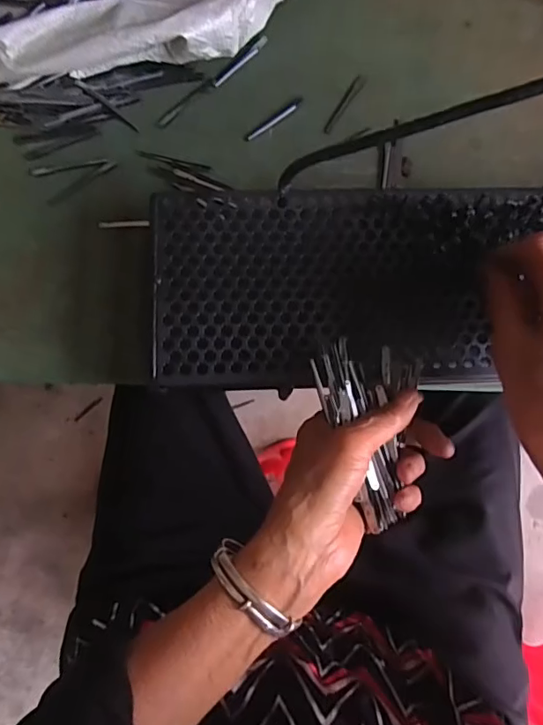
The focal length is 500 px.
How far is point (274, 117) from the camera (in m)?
0.435
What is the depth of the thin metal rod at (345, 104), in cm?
44.8
